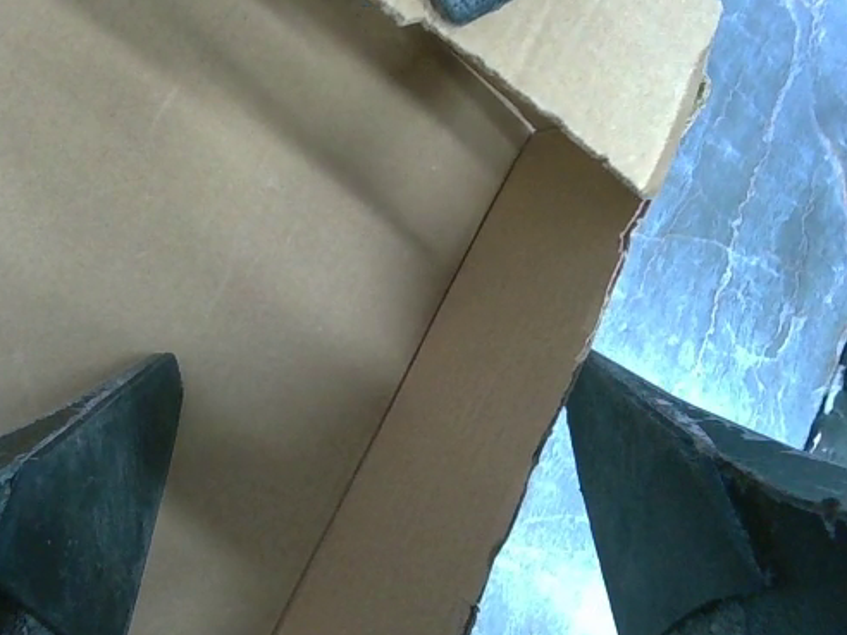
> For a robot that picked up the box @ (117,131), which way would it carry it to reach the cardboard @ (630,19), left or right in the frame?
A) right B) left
A
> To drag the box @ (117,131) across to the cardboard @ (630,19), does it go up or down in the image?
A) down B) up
B
